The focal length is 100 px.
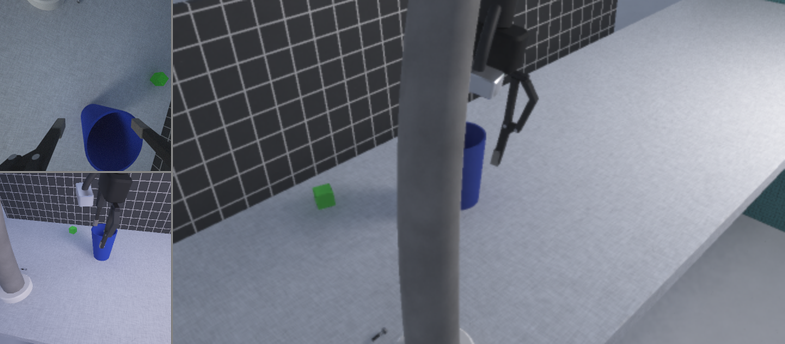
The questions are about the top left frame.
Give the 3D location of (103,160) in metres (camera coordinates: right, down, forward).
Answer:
(0.026, 0.107, 0.141)

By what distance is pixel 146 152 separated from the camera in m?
0.263

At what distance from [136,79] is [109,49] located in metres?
0.106

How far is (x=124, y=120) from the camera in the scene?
16.1cm

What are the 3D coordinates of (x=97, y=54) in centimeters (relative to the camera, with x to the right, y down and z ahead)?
(2.8, -7.4, 23.3)

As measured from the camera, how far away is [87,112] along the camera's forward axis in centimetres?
17.5

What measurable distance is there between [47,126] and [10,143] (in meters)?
0.076

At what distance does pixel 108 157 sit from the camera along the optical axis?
147 mm

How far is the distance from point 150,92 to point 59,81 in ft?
0.787

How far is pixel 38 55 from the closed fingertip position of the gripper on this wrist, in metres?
0.181

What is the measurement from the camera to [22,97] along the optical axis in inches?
7.92

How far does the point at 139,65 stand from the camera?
0.843ft

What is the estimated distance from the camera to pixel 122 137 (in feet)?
0.541

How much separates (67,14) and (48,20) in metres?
0.043

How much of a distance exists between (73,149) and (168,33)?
1.306ft

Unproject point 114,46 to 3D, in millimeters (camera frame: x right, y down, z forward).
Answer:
(72, -97, 242)

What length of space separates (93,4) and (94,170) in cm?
39.4

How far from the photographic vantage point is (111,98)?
0.241 metres

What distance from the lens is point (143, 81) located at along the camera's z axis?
0.260 m
